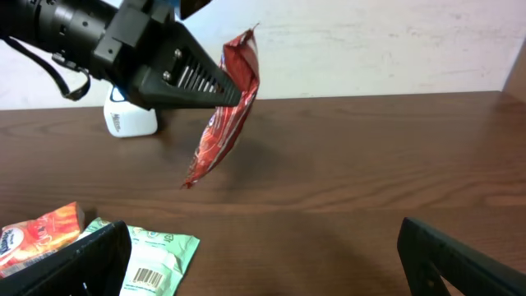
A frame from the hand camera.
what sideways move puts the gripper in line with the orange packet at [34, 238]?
Left 23.0 centimeters.
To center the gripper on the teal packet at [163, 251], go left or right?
Left.
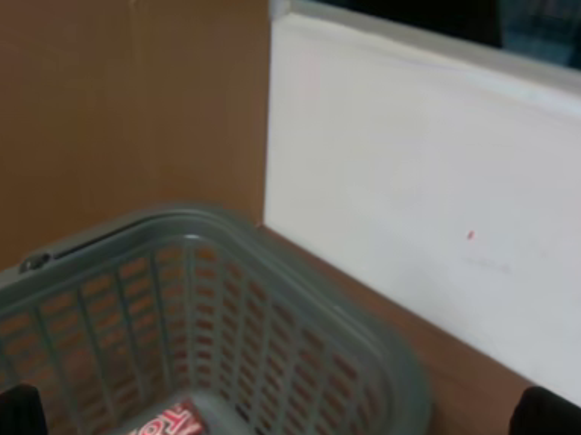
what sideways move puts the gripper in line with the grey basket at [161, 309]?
Left 11.6 centimeters.
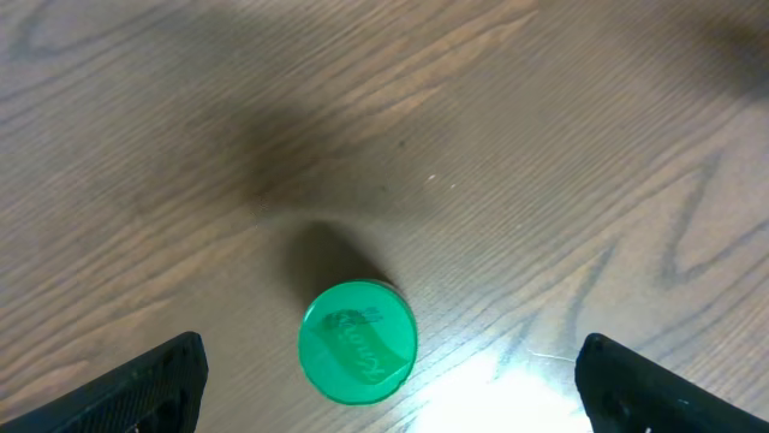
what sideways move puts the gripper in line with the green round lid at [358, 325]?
Left 1.5 centimeters.
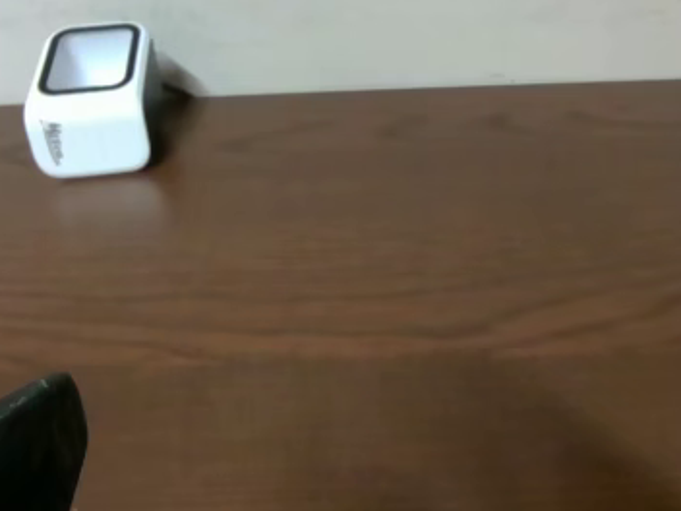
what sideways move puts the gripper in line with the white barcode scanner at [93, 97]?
Left 22.5 centimeters.
